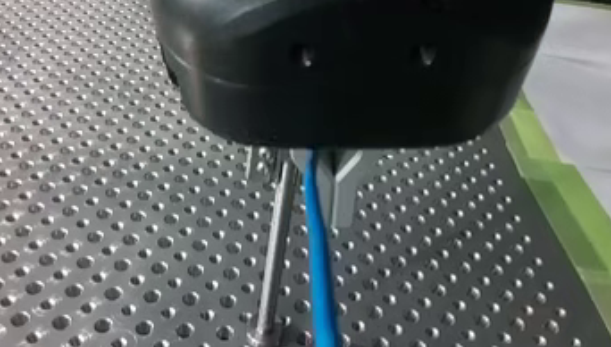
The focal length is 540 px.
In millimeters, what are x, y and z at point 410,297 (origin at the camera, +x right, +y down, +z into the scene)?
(59, 70, 307)

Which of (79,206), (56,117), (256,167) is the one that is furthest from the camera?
(56,117)

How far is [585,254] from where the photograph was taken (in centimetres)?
35.9

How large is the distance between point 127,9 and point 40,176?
28.0 centimetres

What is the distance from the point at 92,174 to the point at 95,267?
83 millimetres

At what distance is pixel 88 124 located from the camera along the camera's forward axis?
39.7cm

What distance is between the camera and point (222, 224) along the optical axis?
33.3 centimetres

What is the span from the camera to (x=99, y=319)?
26.8cm

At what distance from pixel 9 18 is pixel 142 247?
0.34m

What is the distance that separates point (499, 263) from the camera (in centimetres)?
34.0

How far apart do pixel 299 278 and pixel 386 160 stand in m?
0.14

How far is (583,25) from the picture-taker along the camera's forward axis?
743 mm

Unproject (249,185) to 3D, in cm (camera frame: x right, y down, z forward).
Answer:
(-3.8, 0.8, 36.7)

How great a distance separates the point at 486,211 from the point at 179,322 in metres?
0.22

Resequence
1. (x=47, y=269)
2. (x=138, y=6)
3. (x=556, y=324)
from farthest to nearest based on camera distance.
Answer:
(x=138, y=6) → (x=556, y=324) → (x=47, y=269)

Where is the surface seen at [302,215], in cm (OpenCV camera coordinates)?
(-0.2, 2.7, 35.0)

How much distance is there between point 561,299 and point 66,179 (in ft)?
1.03

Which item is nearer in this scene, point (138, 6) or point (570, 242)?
point (570, 242)

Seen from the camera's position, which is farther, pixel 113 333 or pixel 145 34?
pixel 145 34

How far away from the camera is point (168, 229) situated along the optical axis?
324mm

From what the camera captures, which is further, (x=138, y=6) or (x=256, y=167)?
(x=138, y=6)

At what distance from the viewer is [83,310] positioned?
271 mm

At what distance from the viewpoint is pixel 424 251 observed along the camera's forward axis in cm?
33.9
